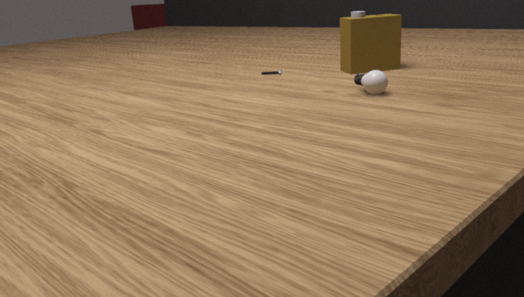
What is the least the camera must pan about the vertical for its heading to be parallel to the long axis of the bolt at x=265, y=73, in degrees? 82
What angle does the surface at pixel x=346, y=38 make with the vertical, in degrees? 0
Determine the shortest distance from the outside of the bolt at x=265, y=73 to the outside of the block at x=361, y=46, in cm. 7.7
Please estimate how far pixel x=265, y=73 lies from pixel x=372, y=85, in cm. 19.1
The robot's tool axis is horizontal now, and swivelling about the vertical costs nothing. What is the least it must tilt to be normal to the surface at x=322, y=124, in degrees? 90
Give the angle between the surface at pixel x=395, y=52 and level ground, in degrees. 90
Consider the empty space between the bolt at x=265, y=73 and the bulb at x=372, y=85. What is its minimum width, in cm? 14.3
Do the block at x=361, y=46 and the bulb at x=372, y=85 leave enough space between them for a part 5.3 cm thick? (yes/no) Yes.
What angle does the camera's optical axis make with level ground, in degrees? 18
